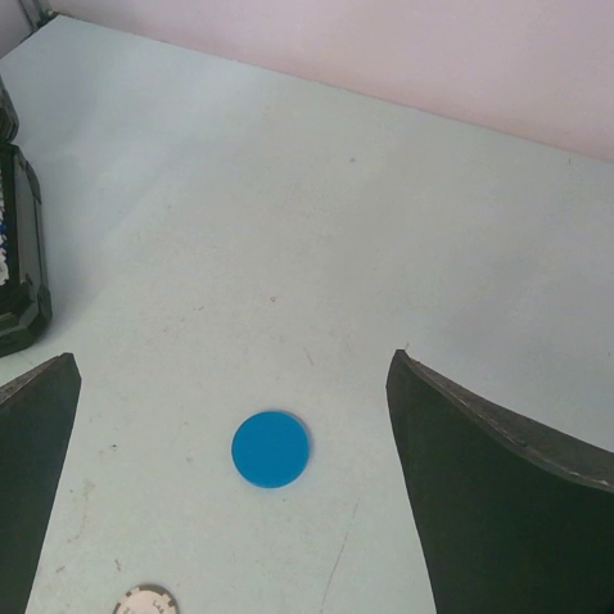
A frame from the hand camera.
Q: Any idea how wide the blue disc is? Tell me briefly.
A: Close to 50 millimetres.
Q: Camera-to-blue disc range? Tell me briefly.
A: Looks like 360 millimetres.
